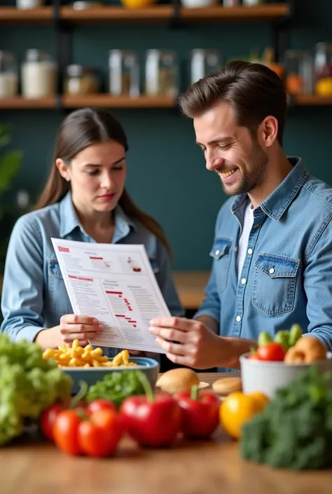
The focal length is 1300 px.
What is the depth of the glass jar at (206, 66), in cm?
670.8
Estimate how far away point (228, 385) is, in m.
2.935
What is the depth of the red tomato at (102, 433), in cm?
208.0
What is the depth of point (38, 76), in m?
6.678
